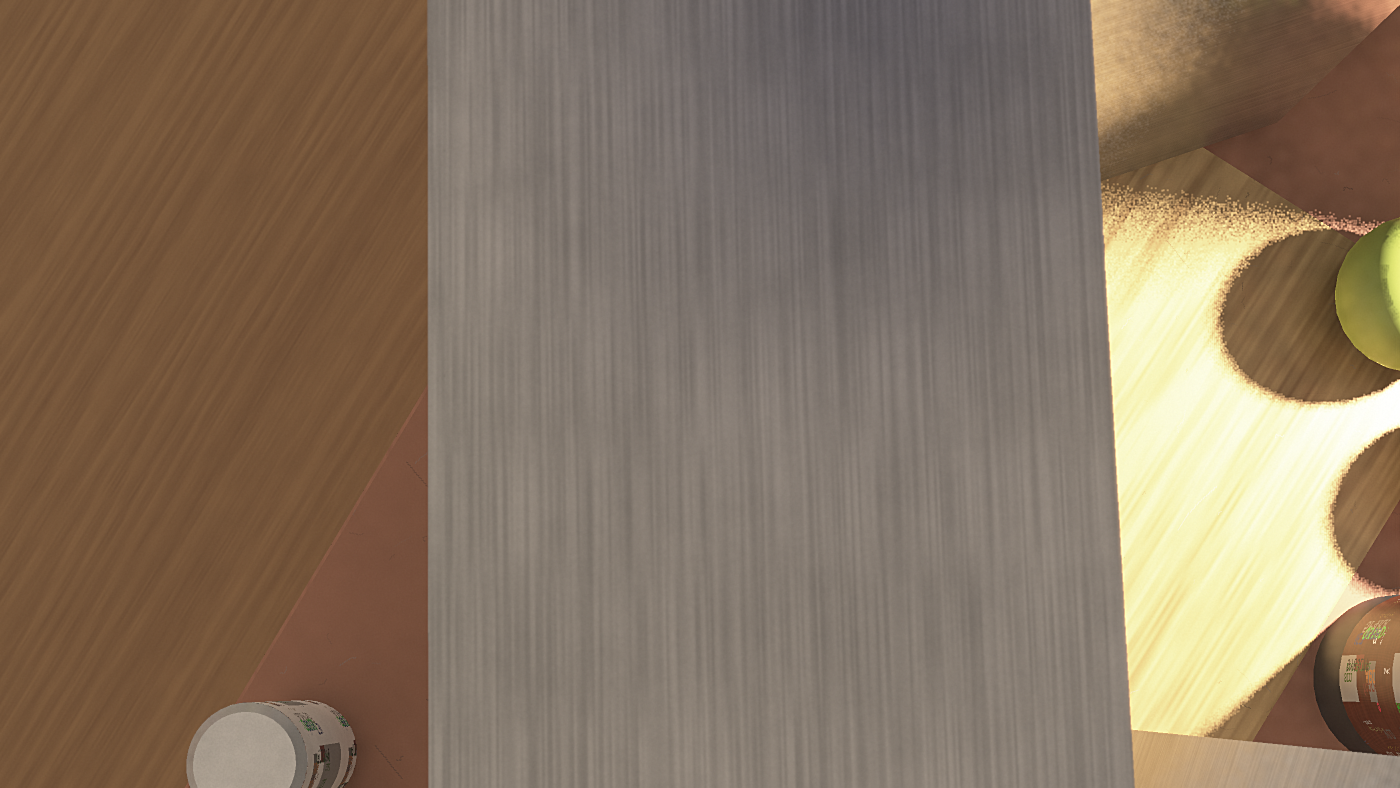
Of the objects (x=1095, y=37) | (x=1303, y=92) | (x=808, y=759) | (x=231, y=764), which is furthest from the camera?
(x=1303, y=92)

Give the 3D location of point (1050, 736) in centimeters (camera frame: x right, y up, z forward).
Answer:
(8.2, -8.0, 44.2)

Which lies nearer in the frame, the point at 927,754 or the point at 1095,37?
the point at 927,754

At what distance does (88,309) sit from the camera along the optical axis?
64.71 inches

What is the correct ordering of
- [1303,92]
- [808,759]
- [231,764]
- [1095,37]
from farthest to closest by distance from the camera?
[1303,92]
[231,764]
[1095,37]
[808,759]

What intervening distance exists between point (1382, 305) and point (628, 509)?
60.6 centimetres

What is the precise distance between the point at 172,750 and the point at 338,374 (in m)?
0.34

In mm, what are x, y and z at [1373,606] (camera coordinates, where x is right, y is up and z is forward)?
(334, -105, 940)

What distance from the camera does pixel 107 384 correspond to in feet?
5.36

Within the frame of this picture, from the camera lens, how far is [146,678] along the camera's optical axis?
159.6cm

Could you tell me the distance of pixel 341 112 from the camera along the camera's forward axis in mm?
1671

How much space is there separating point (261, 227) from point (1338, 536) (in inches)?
39.55

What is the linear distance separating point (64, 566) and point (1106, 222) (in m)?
0.99

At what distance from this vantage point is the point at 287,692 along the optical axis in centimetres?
96.7

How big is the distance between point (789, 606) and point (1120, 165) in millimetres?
595

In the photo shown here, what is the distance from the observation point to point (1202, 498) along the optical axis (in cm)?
98.4

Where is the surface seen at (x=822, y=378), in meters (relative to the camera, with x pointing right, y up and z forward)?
(0.029, 0.004, 0.455)

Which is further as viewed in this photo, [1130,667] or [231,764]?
[1130,667]

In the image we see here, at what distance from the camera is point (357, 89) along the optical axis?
5.494 ft

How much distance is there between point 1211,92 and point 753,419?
50.7 centimetres

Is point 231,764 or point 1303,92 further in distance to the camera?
point 1303,92

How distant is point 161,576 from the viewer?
1609 millimetres

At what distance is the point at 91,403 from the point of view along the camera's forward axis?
5.352 feet
